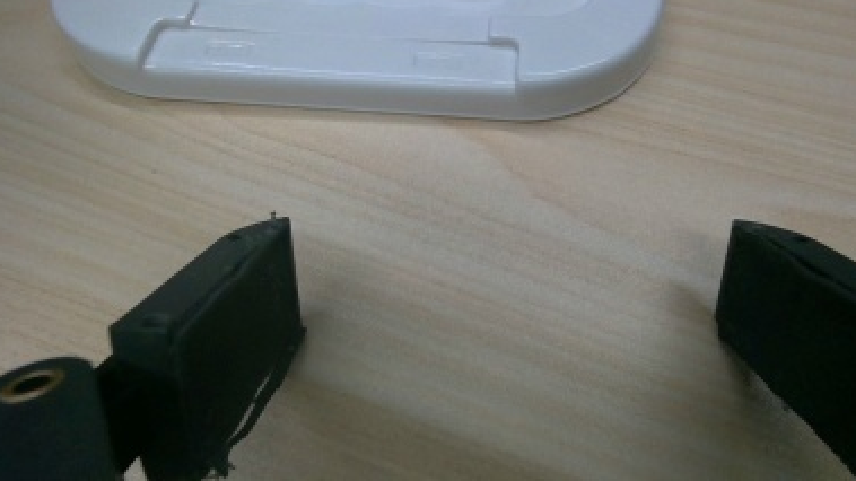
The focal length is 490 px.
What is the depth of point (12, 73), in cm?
13.4
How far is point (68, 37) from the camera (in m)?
0.12
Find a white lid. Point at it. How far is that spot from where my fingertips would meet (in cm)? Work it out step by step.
Where the fingertips would meet: at (501, 238), depth ≈ 11.2 cm
White lid: at (491, 28), depth ≈ 12.3 cm
Ahead = object depth − fingertip depth = 12.3 − 11.2 = 1.1 cm
Right of the fingertips ≈ -0.2 cm
Down from the fingertips ≈ -5.2 cm
Total distance = √(ahead² + right² + down²) = √(1.1² + (-0.2)² + (-5.2)²) = 5.3 cm
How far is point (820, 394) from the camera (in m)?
0.07
